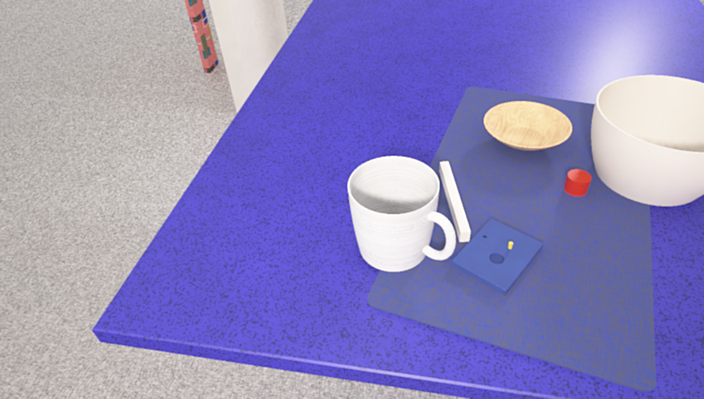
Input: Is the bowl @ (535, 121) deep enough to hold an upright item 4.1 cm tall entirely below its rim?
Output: no
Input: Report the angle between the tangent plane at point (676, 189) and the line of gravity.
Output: approximately 16°
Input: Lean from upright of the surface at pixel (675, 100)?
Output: approximately 9°
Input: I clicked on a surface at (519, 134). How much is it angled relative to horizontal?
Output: approximately 0°
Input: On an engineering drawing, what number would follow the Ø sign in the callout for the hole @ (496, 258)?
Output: approximately 1.7 cm
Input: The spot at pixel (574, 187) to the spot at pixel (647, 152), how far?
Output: approximately 9.5 cm
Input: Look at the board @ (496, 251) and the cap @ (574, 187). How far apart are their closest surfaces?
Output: approximately 10.9 cm
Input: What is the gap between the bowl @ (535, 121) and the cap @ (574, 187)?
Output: approximately 4.4 cm
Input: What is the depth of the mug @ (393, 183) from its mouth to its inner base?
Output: approximately 9.4 cm
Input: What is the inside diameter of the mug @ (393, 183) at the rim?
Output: approximately 9.5 cm
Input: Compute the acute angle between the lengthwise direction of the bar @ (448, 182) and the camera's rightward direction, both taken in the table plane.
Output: approximately 87°
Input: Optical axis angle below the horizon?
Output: approximately 42°
